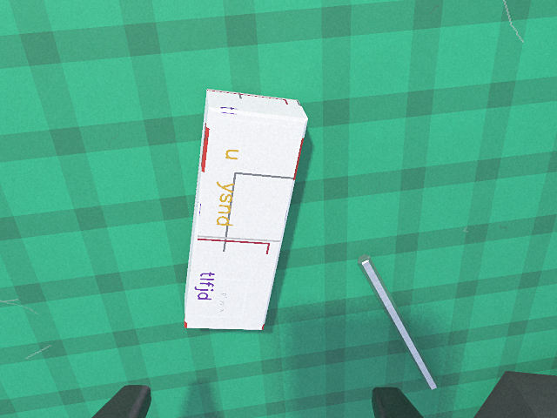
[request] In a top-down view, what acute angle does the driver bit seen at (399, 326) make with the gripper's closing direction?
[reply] 63°
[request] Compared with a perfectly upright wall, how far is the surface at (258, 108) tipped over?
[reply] 0°
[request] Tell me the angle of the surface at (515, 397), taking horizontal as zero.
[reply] 90°
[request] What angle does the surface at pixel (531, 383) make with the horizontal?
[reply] 90°
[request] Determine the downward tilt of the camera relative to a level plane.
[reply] 58°
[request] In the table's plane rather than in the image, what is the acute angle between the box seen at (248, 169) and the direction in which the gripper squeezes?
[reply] 79°
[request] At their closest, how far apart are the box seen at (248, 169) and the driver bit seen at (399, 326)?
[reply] 0.031 m
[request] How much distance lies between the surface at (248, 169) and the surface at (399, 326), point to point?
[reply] 0.093 m
